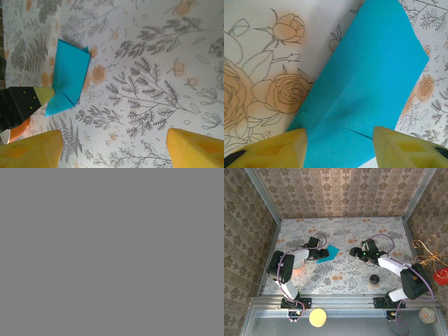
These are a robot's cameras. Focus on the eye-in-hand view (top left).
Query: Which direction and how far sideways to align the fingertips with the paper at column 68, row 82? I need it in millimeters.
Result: About 85 millimeters left.
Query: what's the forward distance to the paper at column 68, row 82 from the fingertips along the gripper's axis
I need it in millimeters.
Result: About 168 millimeters along the axis.
